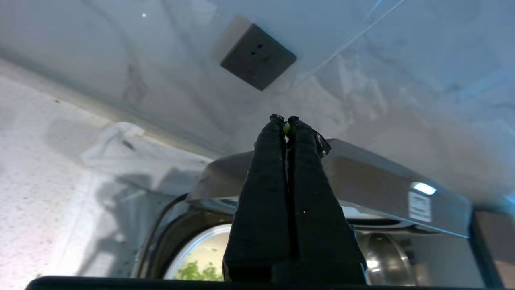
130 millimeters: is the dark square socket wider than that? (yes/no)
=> no
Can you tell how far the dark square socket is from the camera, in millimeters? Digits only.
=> 421
